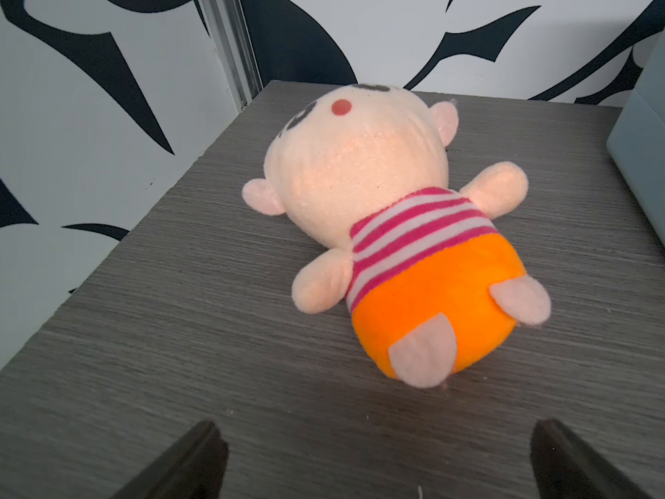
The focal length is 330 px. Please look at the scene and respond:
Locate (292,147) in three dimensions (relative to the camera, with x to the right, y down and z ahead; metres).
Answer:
(-0.021, -0.053, 0.188)

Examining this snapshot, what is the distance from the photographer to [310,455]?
0.514 feet

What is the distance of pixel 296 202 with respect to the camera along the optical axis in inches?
7.32

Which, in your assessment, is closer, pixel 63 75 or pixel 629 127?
pixel 629 127

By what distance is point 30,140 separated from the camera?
0.277 metres

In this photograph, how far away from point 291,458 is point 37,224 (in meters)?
0.271

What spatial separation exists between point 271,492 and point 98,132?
1.031 feet

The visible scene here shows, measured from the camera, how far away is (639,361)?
0.160 metres

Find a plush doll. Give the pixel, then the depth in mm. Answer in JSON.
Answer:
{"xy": [401, 226], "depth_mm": 158}

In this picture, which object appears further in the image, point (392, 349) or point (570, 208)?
point (570, 208)

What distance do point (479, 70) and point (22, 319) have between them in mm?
494

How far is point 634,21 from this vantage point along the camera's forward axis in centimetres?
30.5

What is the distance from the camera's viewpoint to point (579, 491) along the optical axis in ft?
0.213

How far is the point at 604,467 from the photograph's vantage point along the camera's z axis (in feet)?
0.200

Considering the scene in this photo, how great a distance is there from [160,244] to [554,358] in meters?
0.283

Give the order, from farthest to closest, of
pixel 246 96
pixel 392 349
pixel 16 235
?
pixel 246 96, pixel 16 235, pixel 392 349

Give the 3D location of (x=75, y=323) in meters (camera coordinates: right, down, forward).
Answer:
(-0.165, 0.045, 0.233)

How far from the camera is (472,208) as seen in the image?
161 millimetres
